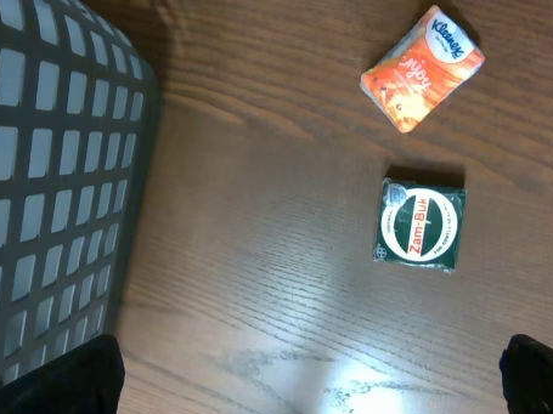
Input: Give me the depth of the small green Zam-Buk box. In m, please. Leave out the unit.
Output: 0.294
Input: I'm curious how wide the orange Kleenex tissue pack is. In m, please. Leave out the unit.
Output: 0.049
Input: How far from the camera would you say the orange Kleenex tissue pack is (m)? Leave out the unit.
Output: 0.270
